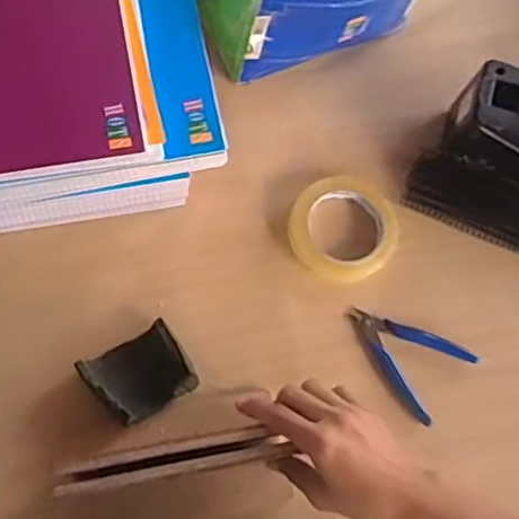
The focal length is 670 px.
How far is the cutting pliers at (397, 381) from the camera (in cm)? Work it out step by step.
Opposite edges: (349, 308), (429, 425)
Real size parallel to the image plane ~ 13.5 cm
Apparent size = sqrt((429 - 349)**2 + (425 - 308)**2) = 142 px
Distance from the camera = focal length * real size / apparent size = 670 * 13.5 / 142 = 63.7 cm
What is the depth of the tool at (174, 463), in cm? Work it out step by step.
Opposite edges: (55, 480), (284, 437)
Real size parallel to the image plane ~ 18.0 cm
Apparent size = sqrt((284 - 55)**2 + (480 - 437)**2) = 233 px
Distance from the camera = focal length * real size / apparent size = 670 * 18.0 / 233 = 51.8 cm
